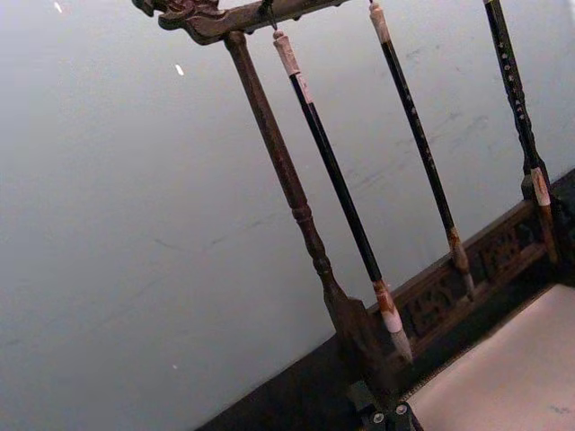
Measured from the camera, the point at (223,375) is 39 cm away.
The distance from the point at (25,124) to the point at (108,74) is 8 cm.
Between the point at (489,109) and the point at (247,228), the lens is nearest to the point at (247,228).
